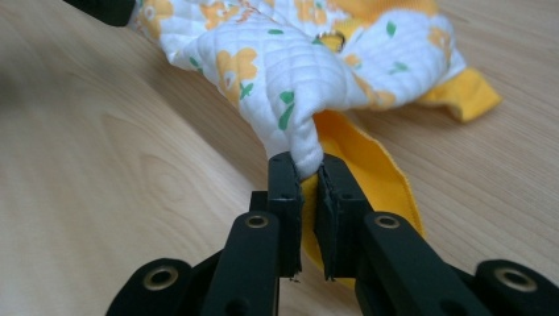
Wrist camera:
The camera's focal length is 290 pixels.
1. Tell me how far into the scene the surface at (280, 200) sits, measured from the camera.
around 7.6cm
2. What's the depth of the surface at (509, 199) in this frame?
around 15.5cm
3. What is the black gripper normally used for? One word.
Grasping
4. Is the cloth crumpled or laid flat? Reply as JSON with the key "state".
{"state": "crumpled"}
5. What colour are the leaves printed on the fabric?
Green
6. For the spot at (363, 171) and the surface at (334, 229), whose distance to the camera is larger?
the spot at (363, 171)
